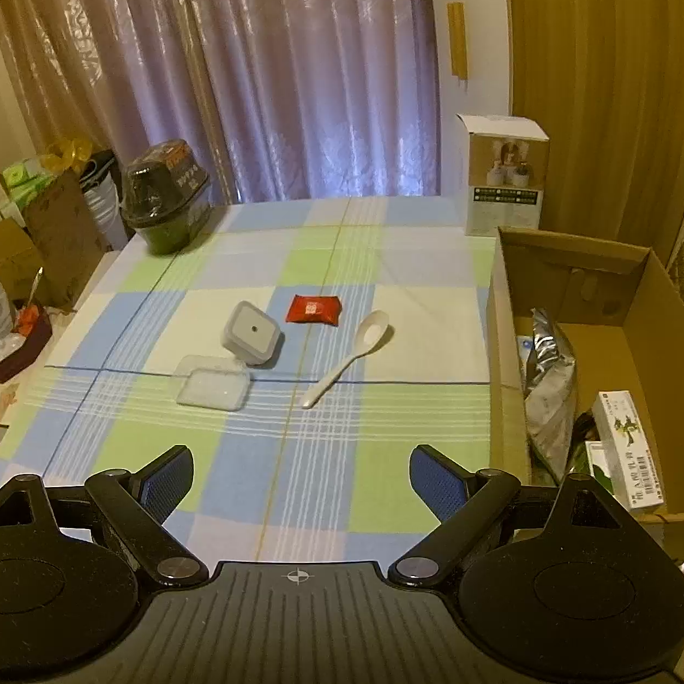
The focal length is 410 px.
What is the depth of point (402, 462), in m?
0.38
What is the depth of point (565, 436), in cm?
29.6
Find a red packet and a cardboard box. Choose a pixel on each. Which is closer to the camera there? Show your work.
Red packet: pixel (318, 308), depth ≈ 53.0 cm
Cardboard box: pixel (612, 296), depth ≈ 40.4 cm
Depths: 40.4 < 53.0
Answer: cardboard box
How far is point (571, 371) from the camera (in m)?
0.30
